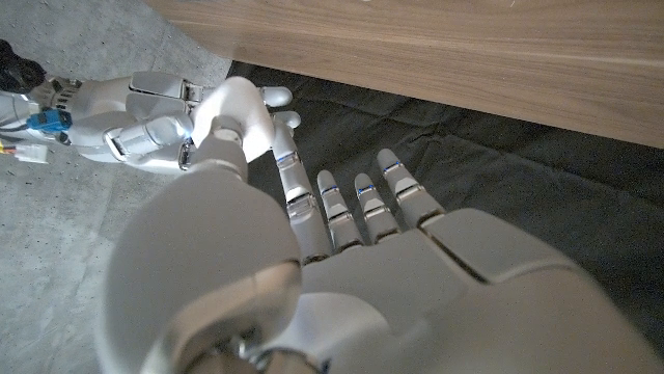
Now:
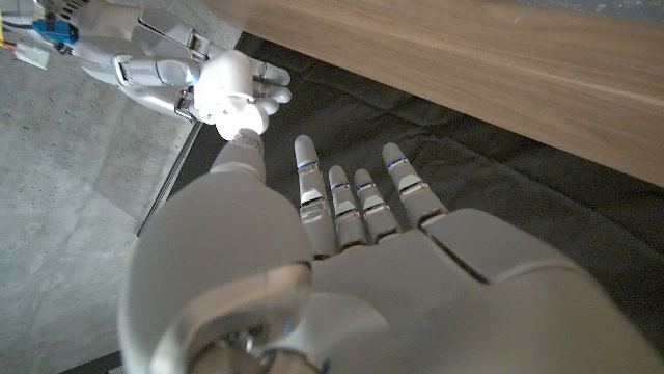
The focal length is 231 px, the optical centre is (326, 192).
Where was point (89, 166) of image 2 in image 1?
[93, 213]
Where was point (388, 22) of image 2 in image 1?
[377, 28]
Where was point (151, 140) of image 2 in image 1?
[153, 178]
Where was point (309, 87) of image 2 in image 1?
[303, 105]
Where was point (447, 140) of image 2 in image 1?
[451, 138]
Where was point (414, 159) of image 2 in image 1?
[420, 160]
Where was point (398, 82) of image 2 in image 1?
[393, 87]
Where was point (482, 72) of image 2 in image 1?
[481, 63]
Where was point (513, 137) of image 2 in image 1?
[519, 125]
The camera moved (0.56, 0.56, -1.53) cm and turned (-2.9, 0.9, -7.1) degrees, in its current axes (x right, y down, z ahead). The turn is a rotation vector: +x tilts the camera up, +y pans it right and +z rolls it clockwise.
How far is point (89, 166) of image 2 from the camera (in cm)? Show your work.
Same point in image 1: (93, 213)
Lens distortion: small
Without the rotation = (93, 213) rotated by (2.9, -0.9, 7.1) degrees = (86, 172)
Shift in y = 172 − 166 = 6 px, too small to triangulate
Estimated depth ≈ 77.2 cm
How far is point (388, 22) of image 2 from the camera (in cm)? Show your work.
Same point in image 1: (377, 28)
Lens distortion: small, but non-square pixels can throw off triangulation
Estimated depth ≈ 34.0 cm
